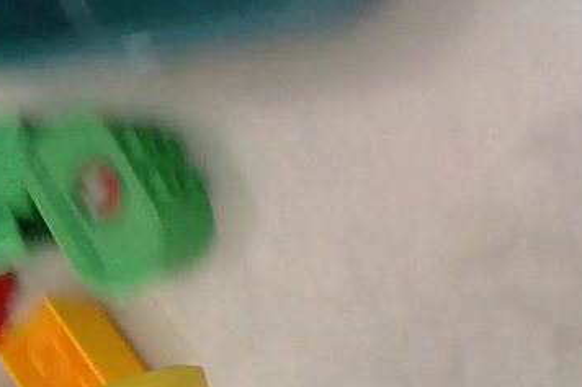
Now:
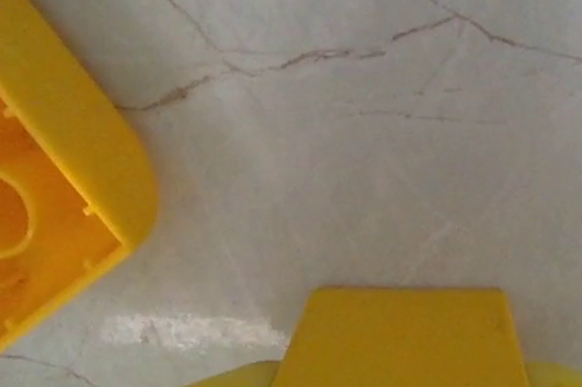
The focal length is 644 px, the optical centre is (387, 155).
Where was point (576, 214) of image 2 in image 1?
out of view
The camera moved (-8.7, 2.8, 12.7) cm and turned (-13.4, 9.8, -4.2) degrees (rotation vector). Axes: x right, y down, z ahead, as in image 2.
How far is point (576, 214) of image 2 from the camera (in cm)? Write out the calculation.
Same point in image 1: out of view, so can't triangulate
Estimated depth ~ 10.0 cm
